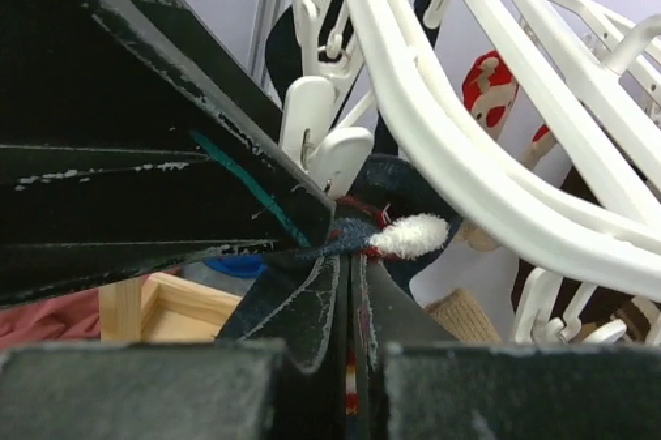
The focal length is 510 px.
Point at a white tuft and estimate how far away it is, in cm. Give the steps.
Pixel: (416, 235)
Edges: (403, 218), (416, 256)
Apparent span = √((416 − 403)² + (256 − 218)²) = 40 px
Physical span ≈ 1.0 cm
Distance from the camera = focal length × physical span / apparent span = 510 × 1.0 / 40 = 12.8 cm
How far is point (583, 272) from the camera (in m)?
0.124
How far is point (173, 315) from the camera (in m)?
0.630
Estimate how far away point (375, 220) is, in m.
0.136
